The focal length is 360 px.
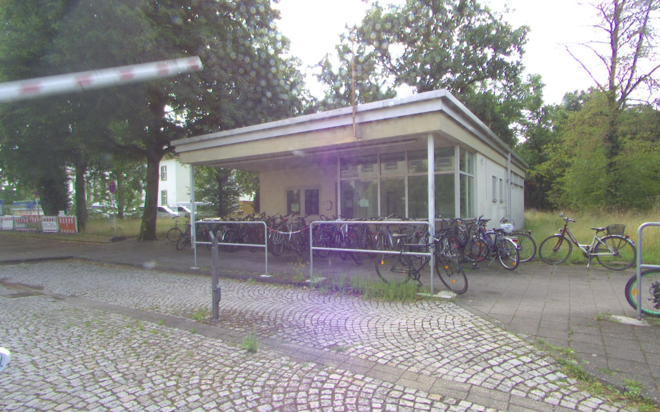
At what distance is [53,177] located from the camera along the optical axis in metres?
27.6

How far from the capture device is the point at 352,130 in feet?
30.4

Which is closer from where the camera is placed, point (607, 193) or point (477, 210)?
point (477, 210)

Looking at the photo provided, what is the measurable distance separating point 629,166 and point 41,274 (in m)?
28.3

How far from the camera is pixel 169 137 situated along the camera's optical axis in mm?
15815

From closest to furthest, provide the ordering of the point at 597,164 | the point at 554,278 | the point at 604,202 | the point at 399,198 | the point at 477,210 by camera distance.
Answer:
the point at 554,278 < the point at 477,210 < the point at 399,198 < the point at 604,202 < the point at 597,164

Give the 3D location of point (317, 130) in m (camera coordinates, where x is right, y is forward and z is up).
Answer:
(-0.34, 9.88, 1.97)

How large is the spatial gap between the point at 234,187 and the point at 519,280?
4054 cm

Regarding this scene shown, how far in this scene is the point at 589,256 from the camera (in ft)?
25.2

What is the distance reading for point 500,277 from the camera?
709cm

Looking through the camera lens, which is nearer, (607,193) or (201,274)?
(201,274)

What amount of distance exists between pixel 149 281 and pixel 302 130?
5269mm

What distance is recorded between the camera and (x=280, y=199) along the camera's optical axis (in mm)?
15934

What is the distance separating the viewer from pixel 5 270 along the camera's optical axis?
10733 mm

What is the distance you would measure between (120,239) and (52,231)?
34.2 ft

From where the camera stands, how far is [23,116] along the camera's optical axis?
48.0ft

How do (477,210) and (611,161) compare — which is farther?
(611,161)

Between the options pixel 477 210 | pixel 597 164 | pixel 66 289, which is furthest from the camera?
pixel 597 164

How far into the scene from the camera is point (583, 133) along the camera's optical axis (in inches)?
858

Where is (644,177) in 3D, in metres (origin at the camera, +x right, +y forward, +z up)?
(18.25, 20.97, 1.59)

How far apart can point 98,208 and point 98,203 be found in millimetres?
9095

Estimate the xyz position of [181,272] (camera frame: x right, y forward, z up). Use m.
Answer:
(-3.73, 9.13, -1.62)

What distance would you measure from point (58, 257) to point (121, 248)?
6.50 ft
